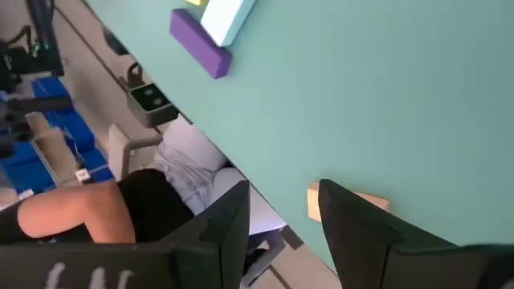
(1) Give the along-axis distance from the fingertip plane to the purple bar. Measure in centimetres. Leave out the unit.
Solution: 14.9
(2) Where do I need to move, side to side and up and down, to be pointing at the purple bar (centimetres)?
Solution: left: 5.1; up: 4.8
